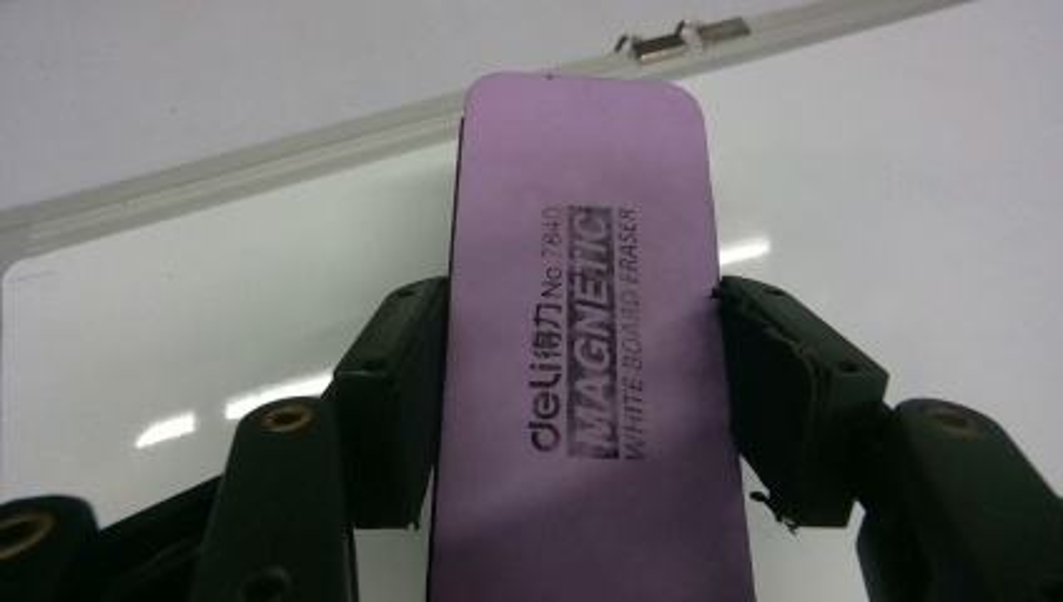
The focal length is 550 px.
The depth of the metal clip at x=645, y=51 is 19.0 centimetres.
